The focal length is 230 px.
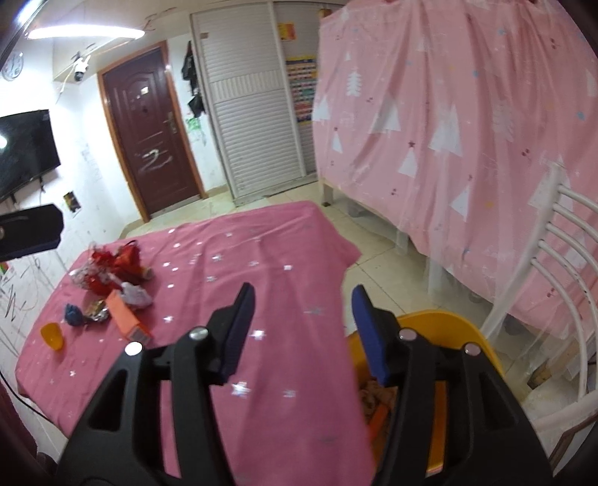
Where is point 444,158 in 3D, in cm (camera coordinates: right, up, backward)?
(57.9, 31.6, -77.4)

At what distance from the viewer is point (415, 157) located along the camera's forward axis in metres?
0.929

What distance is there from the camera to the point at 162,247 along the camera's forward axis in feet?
1.045

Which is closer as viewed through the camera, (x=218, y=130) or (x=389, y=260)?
(x=389, y=260)

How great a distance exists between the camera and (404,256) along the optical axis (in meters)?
1.262

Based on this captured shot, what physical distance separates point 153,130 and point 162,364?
112.69 inches

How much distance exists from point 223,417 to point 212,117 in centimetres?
209.9

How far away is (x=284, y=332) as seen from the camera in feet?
0.576

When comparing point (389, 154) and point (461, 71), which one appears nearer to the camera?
point (461, 71)

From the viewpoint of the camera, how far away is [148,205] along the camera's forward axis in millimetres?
2378

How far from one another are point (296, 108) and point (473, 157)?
1791 millimetres

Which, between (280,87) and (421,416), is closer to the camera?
(421,416)

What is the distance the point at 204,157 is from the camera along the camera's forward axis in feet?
7.810

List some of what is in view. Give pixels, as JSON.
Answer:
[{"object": "small orange cup", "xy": [52, 335]}, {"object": "blue scrap", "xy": [73, 315]}]

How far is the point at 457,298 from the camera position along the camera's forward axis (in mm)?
915

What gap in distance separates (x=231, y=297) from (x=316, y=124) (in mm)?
1611

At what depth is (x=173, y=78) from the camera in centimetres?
177.0

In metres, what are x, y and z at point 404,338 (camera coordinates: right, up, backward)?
(0.037, -0.038, -0.072)
